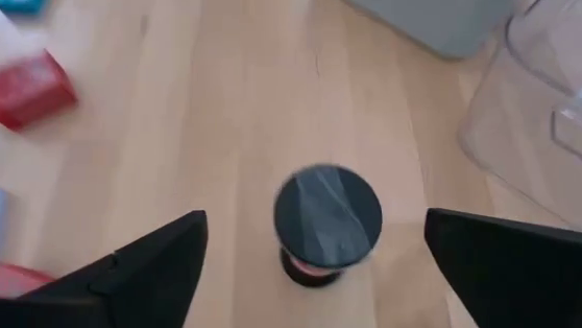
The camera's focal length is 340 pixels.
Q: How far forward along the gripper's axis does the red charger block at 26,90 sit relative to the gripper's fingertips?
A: Looks like 173 mm.
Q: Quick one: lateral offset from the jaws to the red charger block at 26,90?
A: About 216 mm to the left, I think.
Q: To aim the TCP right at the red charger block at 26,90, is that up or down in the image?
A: Up.
